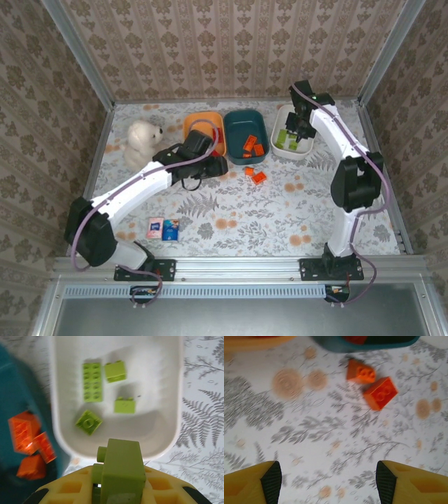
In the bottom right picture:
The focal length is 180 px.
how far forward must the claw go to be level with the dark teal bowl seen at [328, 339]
14.0 cm
